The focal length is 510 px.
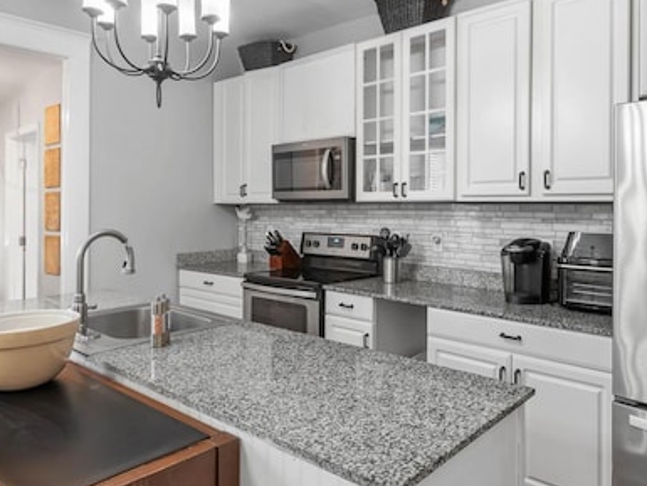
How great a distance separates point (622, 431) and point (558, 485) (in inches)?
18.8

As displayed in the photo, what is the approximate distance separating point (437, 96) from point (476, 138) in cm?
40

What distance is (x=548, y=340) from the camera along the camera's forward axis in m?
2.15

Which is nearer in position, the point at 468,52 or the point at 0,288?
the point at 468,52

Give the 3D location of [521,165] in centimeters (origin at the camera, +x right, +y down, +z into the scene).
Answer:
(98, -38, 247)

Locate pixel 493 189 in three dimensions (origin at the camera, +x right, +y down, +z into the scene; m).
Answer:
(0.88, -0.28, 2.59)

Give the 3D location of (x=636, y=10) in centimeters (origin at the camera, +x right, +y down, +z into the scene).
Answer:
(134, -99, 209)

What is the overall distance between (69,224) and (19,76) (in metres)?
2.06

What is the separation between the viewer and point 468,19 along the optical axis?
2.65 m

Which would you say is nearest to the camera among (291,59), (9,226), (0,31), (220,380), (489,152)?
(220,380)

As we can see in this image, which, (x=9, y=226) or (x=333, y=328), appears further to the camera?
(x=9, y=226)

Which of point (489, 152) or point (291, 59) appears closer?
point (489, 152)

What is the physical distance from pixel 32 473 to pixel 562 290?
215 centimetres

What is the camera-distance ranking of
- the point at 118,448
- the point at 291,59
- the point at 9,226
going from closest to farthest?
the point at 118,448 → the point at 291,59 → the point at 9,226

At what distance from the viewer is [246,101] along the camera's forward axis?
3.97 m

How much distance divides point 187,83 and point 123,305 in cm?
233

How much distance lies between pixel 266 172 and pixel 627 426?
2793 millimetres

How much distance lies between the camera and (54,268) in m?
4.06

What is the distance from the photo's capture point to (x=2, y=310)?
222cm

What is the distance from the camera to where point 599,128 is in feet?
7.25

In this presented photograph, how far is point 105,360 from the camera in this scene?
1.53 m

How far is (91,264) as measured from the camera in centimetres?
361

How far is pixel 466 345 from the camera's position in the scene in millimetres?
2427
